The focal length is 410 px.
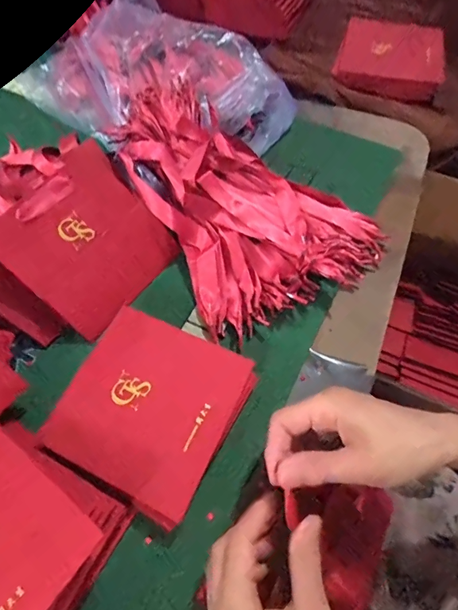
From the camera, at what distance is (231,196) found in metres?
0.442

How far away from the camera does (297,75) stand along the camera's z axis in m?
0.582

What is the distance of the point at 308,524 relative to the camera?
0.272m

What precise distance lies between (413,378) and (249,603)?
1.625ft

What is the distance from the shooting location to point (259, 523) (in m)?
0.279

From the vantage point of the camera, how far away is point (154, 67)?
0.546 meters

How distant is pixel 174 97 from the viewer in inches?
19.02

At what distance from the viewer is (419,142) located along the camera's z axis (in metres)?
0.519

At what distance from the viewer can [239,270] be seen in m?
0.417

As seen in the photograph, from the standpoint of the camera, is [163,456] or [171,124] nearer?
[163,456]

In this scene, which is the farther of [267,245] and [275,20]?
[275,20]

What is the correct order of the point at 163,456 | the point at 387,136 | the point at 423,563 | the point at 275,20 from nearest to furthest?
the point at 163,456
the point at 423,563
the point at 387,136
the point at 275,20

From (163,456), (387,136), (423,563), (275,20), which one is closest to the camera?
(163,456)

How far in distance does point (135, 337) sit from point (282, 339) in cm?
14.6

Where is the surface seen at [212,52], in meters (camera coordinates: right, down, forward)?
(-0.021, -0.329, 0.533)

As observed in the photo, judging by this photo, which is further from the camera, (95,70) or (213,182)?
(95,70)

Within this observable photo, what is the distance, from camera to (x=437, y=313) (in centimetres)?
68.8

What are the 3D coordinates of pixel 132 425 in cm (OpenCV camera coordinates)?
(-8.1, 10.1, 34.2)

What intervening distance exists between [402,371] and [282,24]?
0.556m

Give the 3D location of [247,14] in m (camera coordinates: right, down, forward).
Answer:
(0.027, -0.433, 0.607)

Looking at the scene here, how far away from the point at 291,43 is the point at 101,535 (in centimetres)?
66.5

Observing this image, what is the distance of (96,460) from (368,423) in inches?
8.31

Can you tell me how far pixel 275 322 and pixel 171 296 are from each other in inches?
4.68
